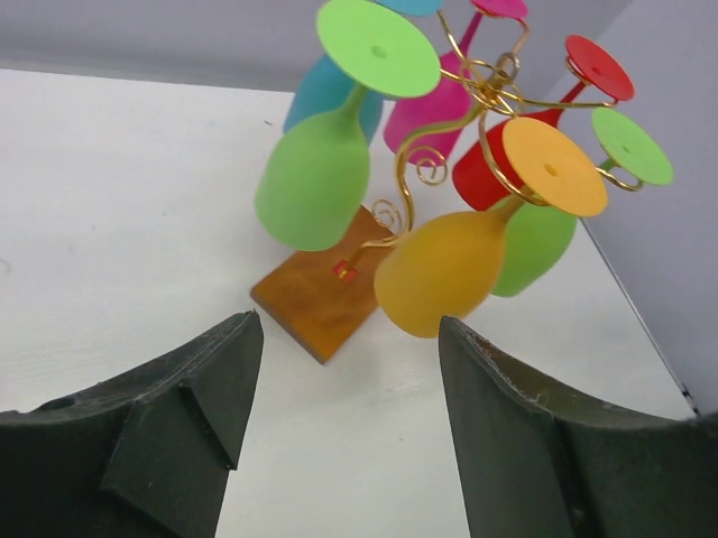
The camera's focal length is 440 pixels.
<question>Which is closer: point (241, 387), point (652, 103)?
a) point (241, 387)
b) point (652, 103)</question>
<answer>a)</answer>
<question>Which is closer: point (166, 239), point (114, 439)?
a) point (166, 239)
b) point (114, 439)</question>
<answer>b)</answer>
<question>Which is closer: point (135, 478), point (689, 223)?
a) point (135, 478)
b) point (689, 223)</question>
<answer>a)</answer>
<question>What is the Euclidean distance between point (689, 223) and point (241, 387)?
a) 153.5cm
b) 87.0cm</question>
<answer>b)</answer>
<question>What distance separates point (155, 308) from the camera?
a) 27.8cm
b) 47.2cm
c) 80.0cm</question>
<answer>b)</answer>
